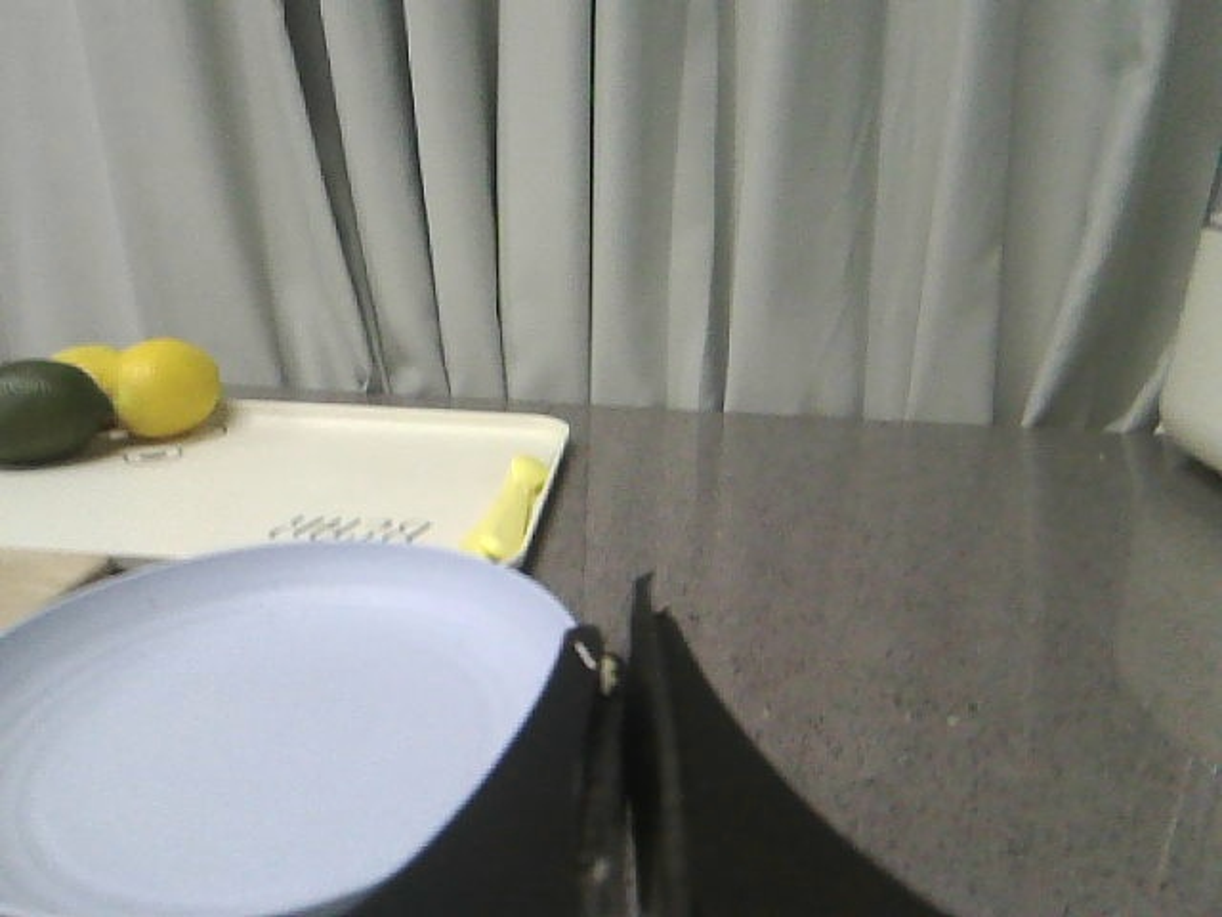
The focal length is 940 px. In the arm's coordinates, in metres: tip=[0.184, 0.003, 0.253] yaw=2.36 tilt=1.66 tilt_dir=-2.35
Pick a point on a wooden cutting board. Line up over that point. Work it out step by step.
Wooden cutting board: at (35, 577)
Spot straight below the gripper: below the picture
Offset right in the picture ~ -0.267 m
Offset up in the picture ~ 0.292 m
Picture right, in the arm's axes = (cos(yaw), sin(yaw)) = (cos(2.36), sin(2.36)) = (-0.710, 0.704)
Picture up, in the arm's axes = (-sin(yaw), cos(yaw)) = (-0.704, -0.710)
Move = offset right * picture right + offset up * picture up = -0.267 * (-0.710, 0.704) + 0.292 * (-0.704, -0.710) = (-0.016, -0.395) m
Target = tip + move = (0.184, 0.003) + (-0.016, -0.395) = (0.168, -0.392) m
Length of the move = sqrt((-0.016)**2 + (-0.395)**2) = 0.395 m
Lined up to begin with (within 0.02 m)? 0.395 >= 0.02, so no
